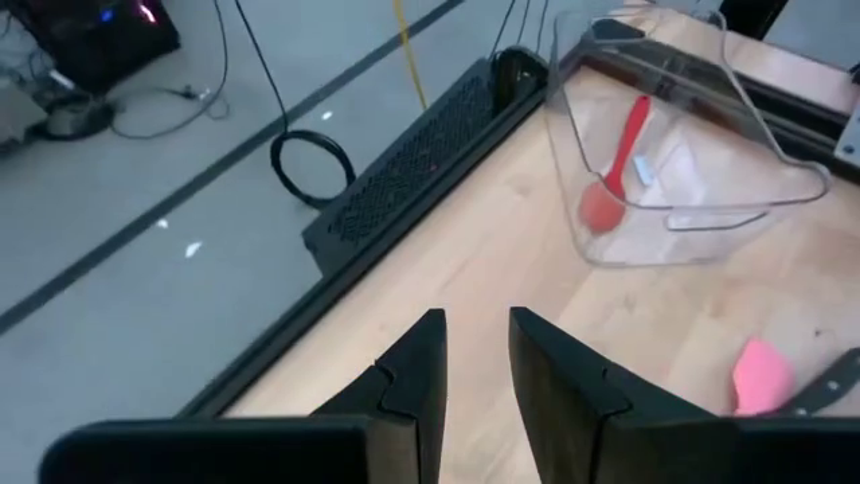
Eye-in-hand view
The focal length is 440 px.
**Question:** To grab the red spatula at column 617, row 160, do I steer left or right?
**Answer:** Right.

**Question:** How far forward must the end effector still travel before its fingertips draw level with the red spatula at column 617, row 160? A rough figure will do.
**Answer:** Around 37 centimetres.

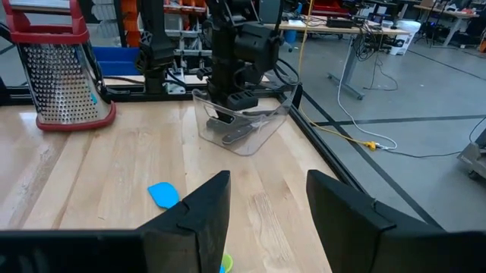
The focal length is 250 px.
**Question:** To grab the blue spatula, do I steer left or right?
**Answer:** Left.

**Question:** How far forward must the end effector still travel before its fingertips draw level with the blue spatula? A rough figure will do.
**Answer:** Around 27 centimetres.

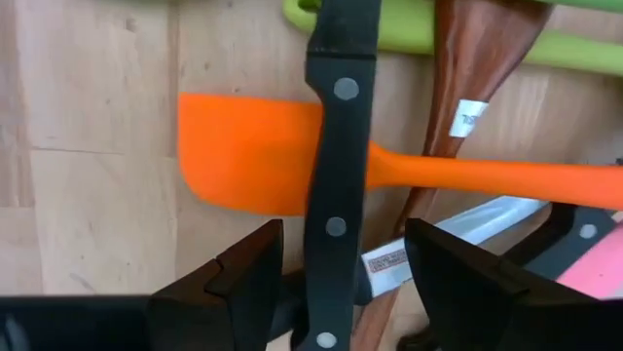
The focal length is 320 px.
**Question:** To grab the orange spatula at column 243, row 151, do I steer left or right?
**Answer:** Left.

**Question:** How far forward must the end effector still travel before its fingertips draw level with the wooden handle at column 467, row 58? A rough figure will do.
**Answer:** Around 1 centimetre.

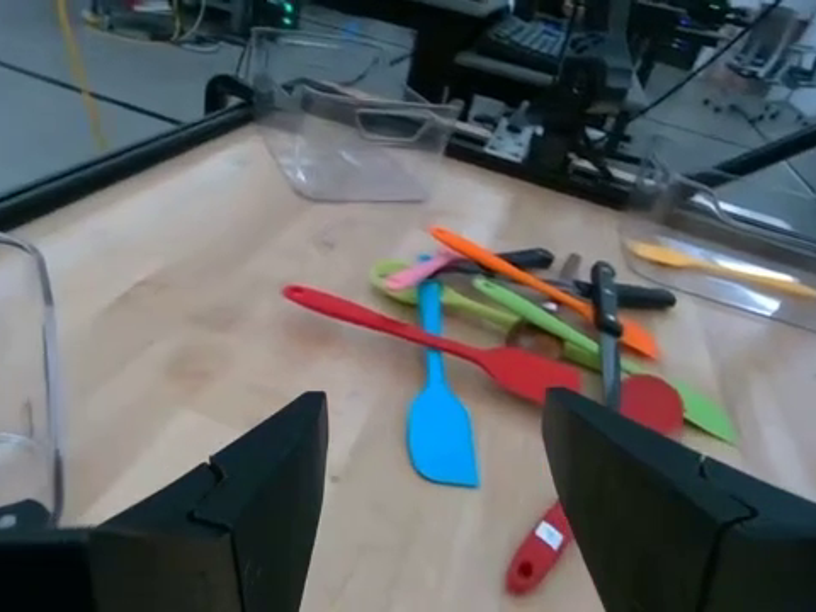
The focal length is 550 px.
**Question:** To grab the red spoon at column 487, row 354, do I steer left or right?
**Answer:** Right.

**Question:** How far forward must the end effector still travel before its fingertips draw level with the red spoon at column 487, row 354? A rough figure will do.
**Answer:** Around 24 centimetres.

